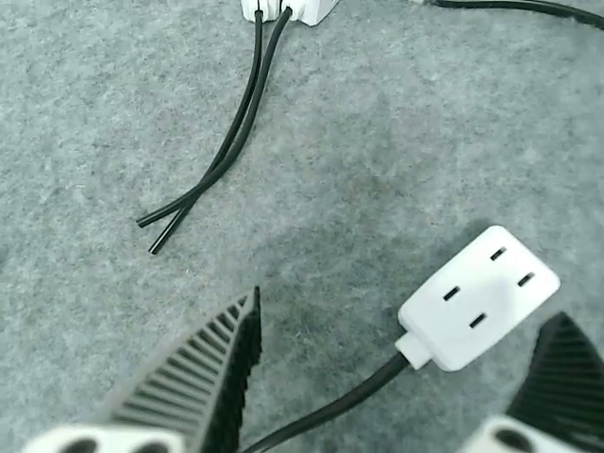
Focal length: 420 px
Work out how far the white socket located at (477, 296) is from the grey tabletop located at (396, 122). Tell me briefly.
=> About 3.5 in apart.
Measure longest side of the white socket. Tell me briefly.
=> Approximately 1.9 in.
Depth estimate for the white socket, please. Answer in a sentence.
=> The white socket sits about 5.8 in away.
